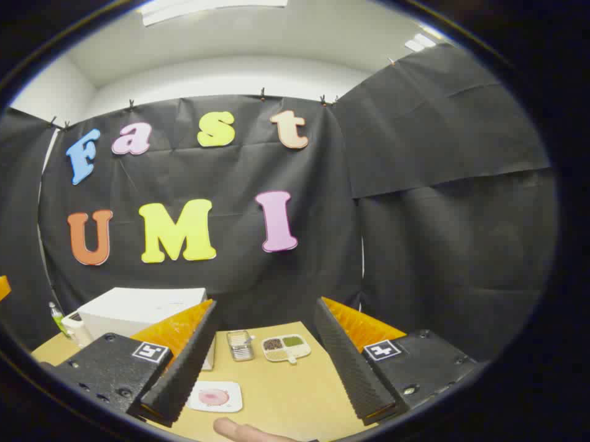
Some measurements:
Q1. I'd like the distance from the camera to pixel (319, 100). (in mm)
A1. 1079 millimetres

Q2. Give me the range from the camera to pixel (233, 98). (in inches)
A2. 34.7 inches

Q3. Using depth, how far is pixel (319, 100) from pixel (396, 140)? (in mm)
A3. 669 millimetres

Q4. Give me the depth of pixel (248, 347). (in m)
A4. 0.519 metres

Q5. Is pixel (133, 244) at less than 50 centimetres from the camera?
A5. no

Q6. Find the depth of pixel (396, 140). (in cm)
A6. 72.2 centimetres

